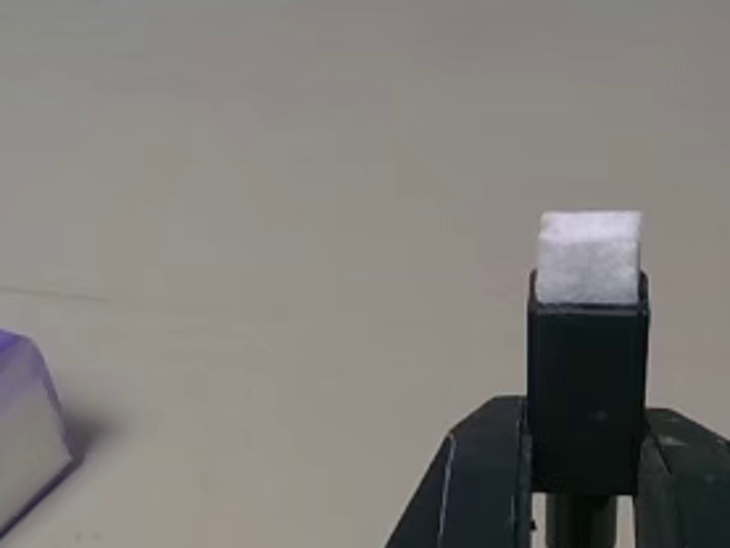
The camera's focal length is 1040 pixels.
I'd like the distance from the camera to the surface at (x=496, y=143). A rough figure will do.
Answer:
0.60 m
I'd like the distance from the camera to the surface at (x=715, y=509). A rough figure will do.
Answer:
0.10 m
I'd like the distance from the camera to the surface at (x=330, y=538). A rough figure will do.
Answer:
0.36 m
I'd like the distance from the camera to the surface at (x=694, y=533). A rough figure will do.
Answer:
0.09 m
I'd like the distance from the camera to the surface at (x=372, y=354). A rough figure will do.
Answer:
0.44 m
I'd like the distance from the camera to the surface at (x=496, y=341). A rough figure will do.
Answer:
0.45 m
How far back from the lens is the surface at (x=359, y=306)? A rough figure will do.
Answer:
0.47 m
